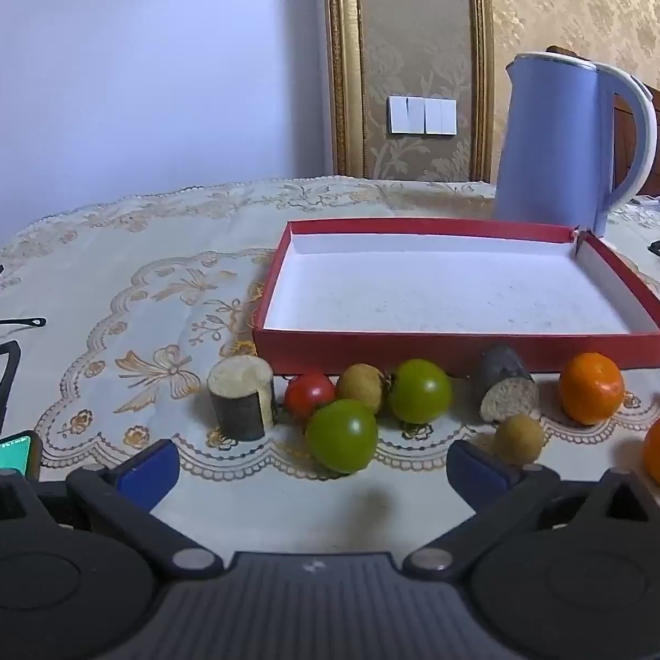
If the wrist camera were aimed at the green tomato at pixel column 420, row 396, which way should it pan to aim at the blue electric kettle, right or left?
right

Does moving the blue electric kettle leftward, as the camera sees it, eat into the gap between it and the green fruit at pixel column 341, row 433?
yes

